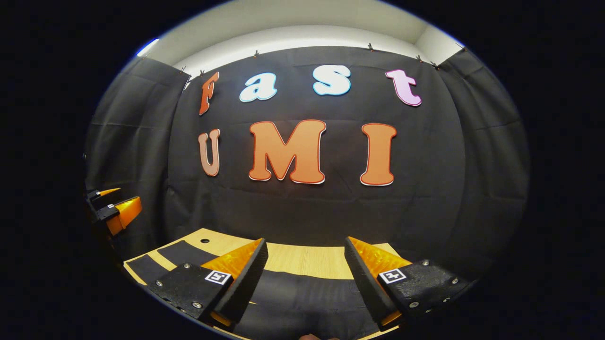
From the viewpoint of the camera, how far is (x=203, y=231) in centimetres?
77.3

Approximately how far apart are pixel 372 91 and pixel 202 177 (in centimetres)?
102.7

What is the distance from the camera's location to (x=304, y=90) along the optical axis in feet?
1.942

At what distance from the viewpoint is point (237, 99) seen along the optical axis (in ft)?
2.127

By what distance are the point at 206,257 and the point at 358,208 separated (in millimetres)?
765

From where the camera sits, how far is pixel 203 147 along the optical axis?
710 millimetres

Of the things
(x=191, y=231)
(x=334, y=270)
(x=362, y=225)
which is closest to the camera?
(x=334, y=270)

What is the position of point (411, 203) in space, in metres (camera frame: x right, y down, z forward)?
(0.525, 0.164, 0.587)

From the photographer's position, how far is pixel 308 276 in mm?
462

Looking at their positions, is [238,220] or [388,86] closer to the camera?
[388,86]

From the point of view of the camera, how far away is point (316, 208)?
0.644 meters

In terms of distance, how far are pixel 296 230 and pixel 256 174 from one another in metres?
0.349

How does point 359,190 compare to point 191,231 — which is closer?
point 359,190

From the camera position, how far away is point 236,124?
0.664m

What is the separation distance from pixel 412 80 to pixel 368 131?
0.478m

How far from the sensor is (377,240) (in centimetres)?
63.9

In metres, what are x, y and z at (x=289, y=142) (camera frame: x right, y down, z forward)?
(-0.060, -0.147, 0.616)

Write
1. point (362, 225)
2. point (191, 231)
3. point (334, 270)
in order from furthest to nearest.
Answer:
point (191, 231), point (362, 225), point (334, 270)

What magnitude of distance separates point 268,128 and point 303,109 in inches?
7.01

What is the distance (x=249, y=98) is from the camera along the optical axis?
2.103 ft

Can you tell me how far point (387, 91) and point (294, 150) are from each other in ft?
1.793

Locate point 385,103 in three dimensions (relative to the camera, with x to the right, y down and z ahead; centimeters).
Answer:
(36.8, -36.0, 53.8)
